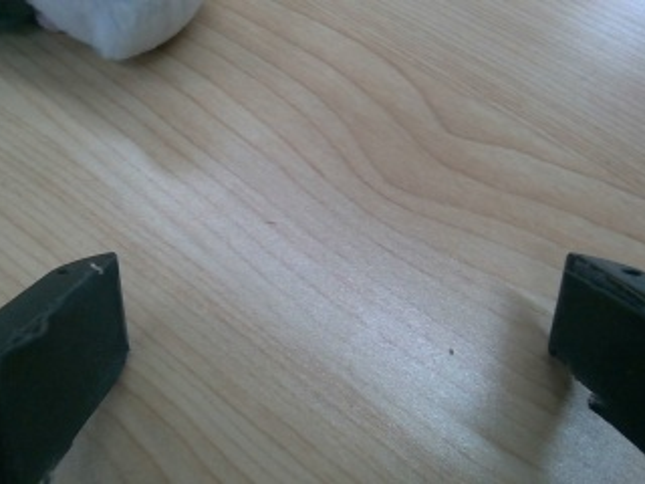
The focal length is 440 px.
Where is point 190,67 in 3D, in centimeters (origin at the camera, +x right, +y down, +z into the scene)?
(-4.1, -5.3, 13.2)

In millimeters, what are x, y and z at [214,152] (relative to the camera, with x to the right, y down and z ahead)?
(-30, -25, 119)

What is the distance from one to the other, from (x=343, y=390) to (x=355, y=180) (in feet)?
0.175

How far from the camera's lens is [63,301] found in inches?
2.48

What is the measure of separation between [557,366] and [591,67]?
0.313ft

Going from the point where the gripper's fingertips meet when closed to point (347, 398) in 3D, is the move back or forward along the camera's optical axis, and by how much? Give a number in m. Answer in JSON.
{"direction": "back", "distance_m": 0.018}

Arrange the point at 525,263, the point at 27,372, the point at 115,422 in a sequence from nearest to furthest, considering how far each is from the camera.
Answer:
the point at 27,372 < the point at 115,422 < the point at 525,263

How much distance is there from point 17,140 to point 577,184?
15.5cm

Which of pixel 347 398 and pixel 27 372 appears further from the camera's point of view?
pixel 347 398

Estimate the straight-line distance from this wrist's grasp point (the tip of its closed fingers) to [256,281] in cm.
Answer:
2.0

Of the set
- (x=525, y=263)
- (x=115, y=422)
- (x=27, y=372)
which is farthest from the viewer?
(x=525, y=263)

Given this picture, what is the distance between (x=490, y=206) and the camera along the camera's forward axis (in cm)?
11.6

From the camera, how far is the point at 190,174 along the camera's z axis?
116 mm

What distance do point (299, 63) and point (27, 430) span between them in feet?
0.383

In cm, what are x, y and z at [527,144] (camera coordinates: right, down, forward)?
(5.7, -2.7, 12.5)

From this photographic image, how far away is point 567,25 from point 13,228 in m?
0.177

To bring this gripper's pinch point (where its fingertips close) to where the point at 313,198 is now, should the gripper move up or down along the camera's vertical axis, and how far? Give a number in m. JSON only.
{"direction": "up", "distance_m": 0.018}

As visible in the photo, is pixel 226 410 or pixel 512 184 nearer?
pixel 226 410

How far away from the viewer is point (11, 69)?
0.422 feet

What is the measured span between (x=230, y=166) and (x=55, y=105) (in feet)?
0.188

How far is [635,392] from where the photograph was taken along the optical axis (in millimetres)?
70

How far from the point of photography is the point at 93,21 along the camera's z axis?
0.109 metres

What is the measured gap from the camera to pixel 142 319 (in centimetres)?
9.9

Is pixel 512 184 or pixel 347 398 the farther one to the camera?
pixel 512 184

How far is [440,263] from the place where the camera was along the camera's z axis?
10.9 cm

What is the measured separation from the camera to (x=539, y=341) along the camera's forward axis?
102 millimetres

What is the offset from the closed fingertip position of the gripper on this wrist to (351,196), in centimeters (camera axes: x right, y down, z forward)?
(0.5, -1.8, 0.3)
